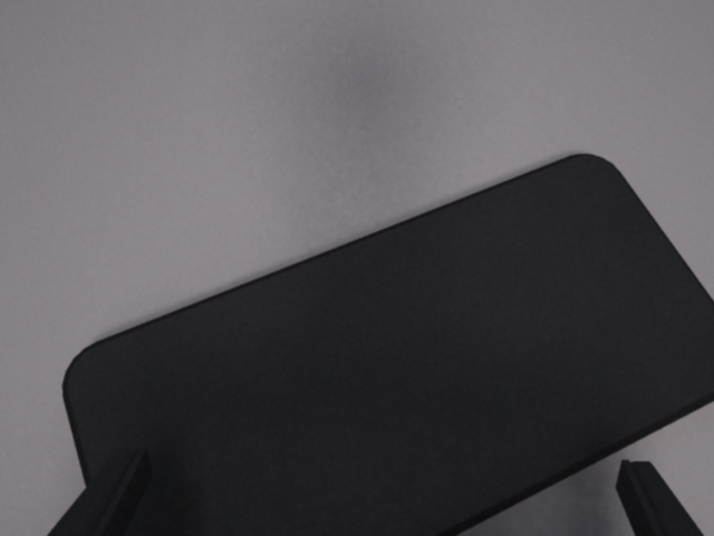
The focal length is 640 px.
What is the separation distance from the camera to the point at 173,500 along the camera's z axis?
13.7 centimetres

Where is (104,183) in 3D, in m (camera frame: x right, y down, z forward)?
(-0.070, -0.023, 0.181)

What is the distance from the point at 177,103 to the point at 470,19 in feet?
0.318

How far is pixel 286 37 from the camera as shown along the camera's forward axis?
0.669 feet

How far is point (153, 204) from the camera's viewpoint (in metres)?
0.178

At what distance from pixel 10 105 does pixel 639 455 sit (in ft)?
0.647

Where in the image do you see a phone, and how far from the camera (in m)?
[413, 369], 0.149 m

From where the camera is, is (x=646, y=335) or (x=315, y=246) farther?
(x=315, y=246)

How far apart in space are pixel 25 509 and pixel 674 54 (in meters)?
0.221

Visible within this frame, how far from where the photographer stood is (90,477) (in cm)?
14.0

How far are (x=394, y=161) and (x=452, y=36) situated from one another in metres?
0.052

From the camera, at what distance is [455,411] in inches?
5.67

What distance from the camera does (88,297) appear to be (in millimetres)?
167

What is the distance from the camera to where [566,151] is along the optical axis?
0.184 m

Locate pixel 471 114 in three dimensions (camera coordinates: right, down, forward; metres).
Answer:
(0.035, -0.046, 0.190)

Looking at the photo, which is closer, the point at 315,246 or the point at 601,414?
the point at 601,414

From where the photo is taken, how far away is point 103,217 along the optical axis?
0.177 m
